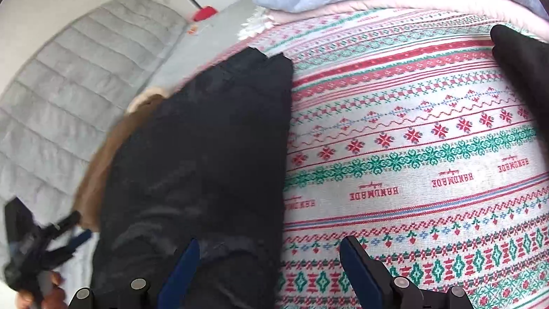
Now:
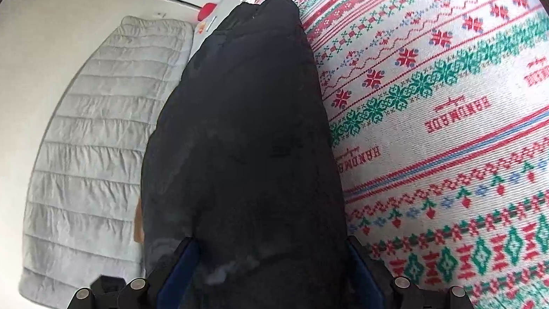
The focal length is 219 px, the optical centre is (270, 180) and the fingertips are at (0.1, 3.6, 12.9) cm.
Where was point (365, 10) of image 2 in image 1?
[342, 96]
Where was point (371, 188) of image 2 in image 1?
[303, 225]
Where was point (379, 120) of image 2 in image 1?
[320, 183]
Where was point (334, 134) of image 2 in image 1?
[286, 182]
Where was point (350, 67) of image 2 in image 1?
[313, 137]
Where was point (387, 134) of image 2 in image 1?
[323, 194]
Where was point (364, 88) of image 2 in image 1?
[317, 157]
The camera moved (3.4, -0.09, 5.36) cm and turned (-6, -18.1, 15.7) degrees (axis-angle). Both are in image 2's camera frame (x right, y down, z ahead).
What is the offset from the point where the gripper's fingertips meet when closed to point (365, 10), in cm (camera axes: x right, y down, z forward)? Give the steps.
Same point in image 1: (342, 96)
Lens distortion: too large to triangulate
Depth by eye ~ 13.1 cm
Right of the camera ~ 8.2 cm
Down from the camera ~ -14.4 cm
Offset = (right, down, depth) - fingertips = (8.2, -14.4, 13.1) - (0.1, 3.6, 12.9) = (8.1, -18.0, 0.2) cm
Is that point where the fingertips would close? no
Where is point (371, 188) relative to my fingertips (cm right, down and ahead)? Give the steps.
Same point in image 1: (303, 225)
Lens distortion: too large to triangulate
Depth by eye ~ 11.6 cm
Right of the camera ~ 5.8 cm
Down from the camera ~ 0.5 cm
Offset = (right, down, depth) - fingertips = (5.8, 0.5, 11.6) - (0.1, 3.6, 12.9) = (5.7, -3.1, -1.3) cm
Is that point where the fingertips would close? no
